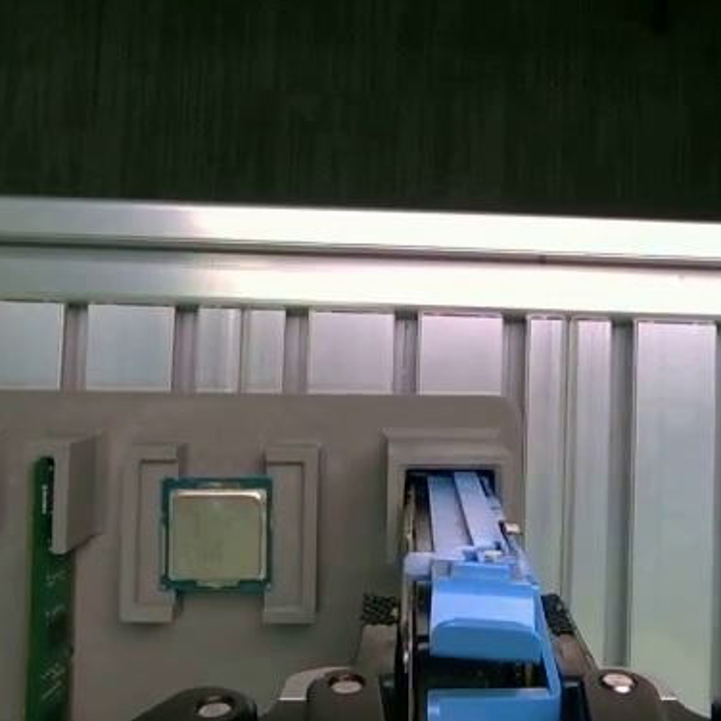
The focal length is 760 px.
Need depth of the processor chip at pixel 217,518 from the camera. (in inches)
9.8 in or so.
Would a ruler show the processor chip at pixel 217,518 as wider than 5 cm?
No
